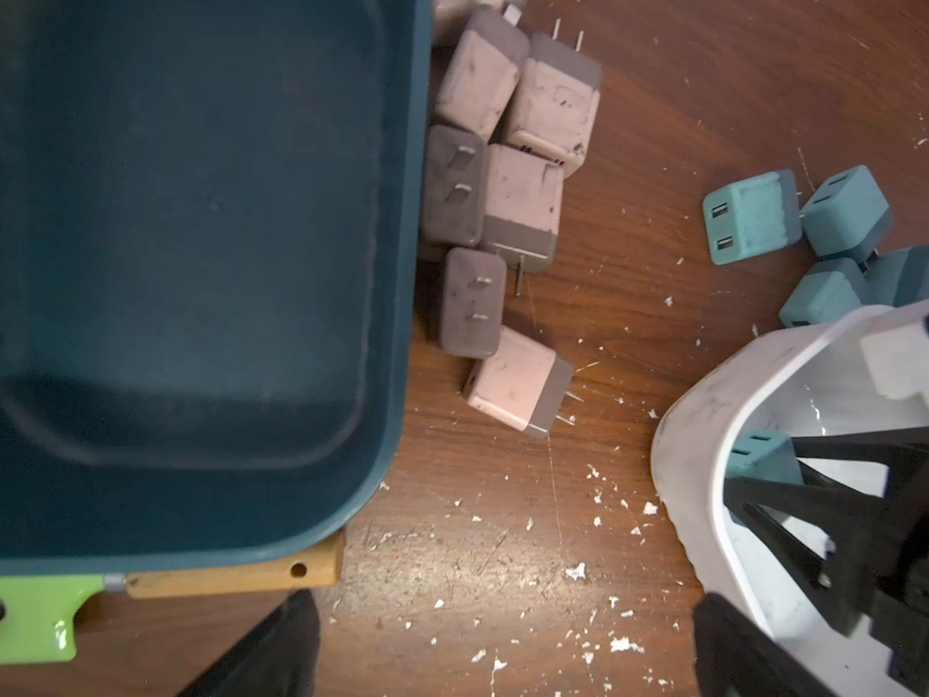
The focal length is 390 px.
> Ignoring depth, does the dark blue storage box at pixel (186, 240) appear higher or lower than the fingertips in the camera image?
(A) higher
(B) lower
(A) higher
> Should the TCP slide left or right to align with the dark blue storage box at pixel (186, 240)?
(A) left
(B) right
(A) left
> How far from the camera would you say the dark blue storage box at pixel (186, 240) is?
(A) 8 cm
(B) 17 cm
(B) 17 cm
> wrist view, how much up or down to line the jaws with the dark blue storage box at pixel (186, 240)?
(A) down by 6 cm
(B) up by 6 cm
(B) up by 6 cm
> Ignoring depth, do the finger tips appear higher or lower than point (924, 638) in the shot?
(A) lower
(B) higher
(B) higher
